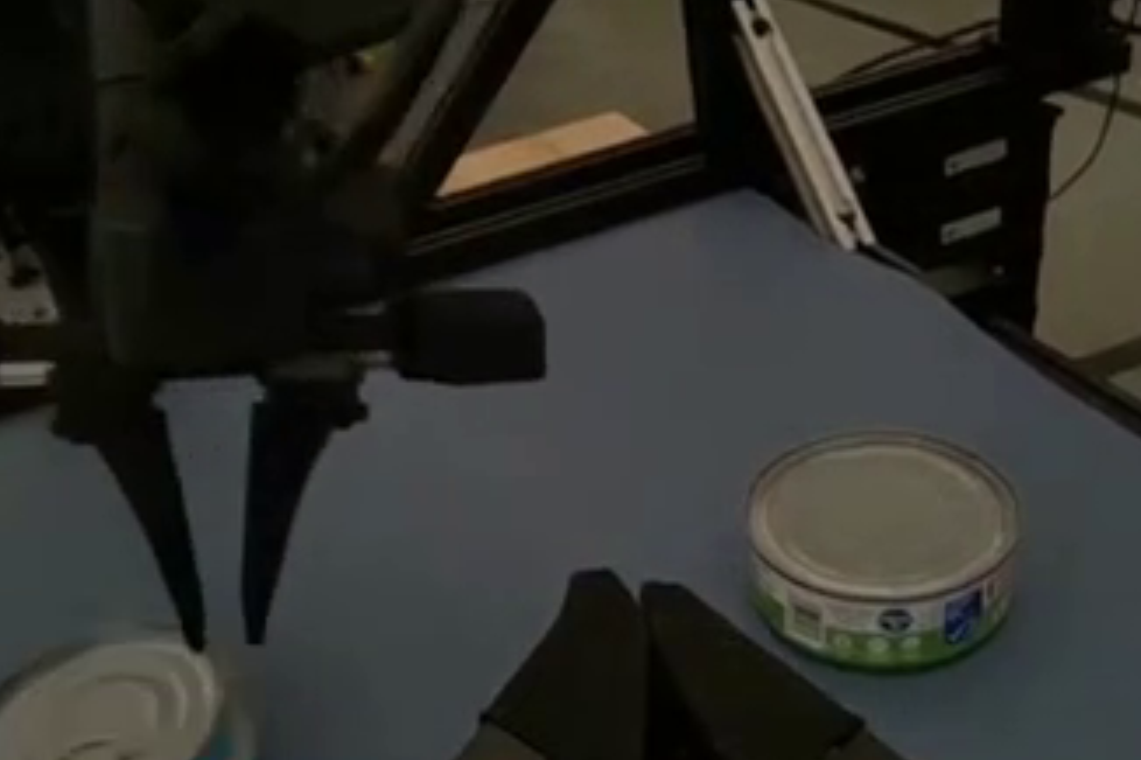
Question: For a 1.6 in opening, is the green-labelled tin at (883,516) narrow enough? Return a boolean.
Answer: False

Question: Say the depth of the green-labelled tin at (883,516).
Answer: 0.358 m

